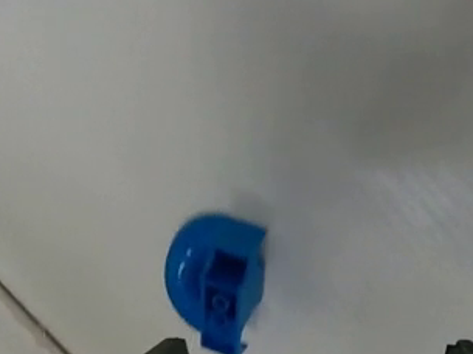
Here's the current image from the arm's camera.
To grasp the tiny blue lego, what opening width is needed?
roughly 39 mm

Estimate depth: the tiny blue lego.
218 mm.

